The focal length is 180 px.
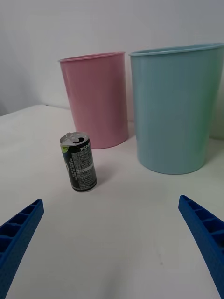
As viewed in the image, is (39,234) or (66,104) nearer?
(39,234)

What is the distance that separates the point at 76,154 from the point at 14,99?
1082 millimetres

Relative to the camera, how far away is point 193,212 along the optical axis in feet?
0.396

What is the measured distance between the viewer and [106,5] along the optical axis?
19.99 inches

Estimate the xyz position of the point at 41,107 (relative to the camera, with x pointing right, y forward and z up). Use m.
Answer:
(-0.355, 0.950, 0.227)

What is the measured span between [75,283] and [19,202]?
192mm

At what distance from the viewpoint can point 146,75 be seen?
0.293 m

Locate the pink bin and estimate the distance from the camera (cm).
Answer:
[96,98], 42.5 cm

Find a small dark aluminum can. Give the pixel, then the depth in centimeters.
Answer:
(78, 161), 31.7 centimeters

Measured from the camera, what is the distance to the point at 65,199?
339 millimetres

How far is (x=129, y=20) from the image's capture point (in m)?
0.487

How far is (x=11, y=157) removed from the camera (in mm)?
506

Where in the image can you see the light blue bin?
(177, 107)

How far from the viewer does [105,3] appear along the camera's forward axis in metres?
0.508

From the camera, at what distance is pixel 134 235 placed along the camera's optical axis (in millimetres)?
260

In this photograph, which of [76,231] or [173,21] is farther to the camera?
[173,21]

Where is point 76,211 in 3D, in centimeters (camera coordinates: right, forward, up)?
(-5.8, 31.2, -10.3)

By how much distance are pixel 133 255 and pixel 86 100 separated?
33.0 centimetres

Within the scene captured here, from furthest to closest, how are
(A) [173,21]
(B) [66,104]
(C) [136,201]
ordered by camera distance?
1. (B) [66,104]
2. (A) [173,21]
3. (C) [136,201]

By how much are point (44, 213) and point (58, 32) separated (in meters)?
0.652
